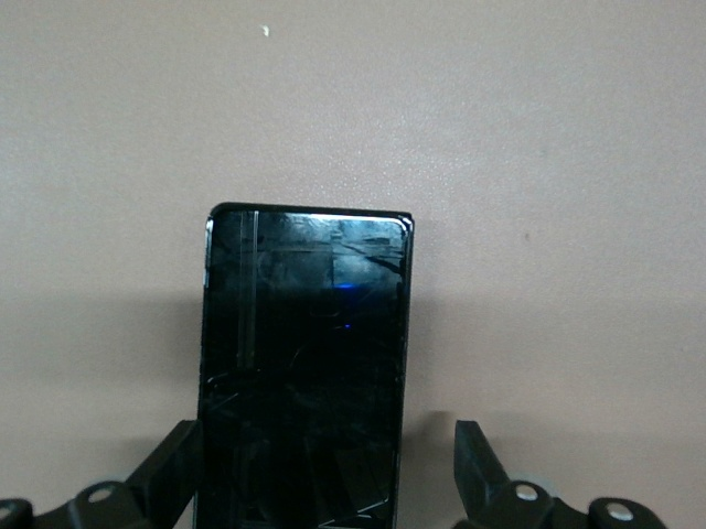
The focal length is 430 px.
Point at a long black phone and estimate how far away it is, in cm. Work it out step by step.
Position in the image: (300, 375)
Endpoints: (201, 365), (404, 376)
Apparent size = sqrt((404 - 201)^2 + (376 - 365)^2) = 203 px
Actual size: about 6.8 cm
Distance = focal length * actual size / apparent size = 430 * 6.8 / 203 = 14.4 cm
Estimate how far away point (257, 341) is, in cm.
14.2
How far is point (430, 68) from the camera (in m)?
0.153
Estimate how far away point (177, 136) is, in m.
0.153
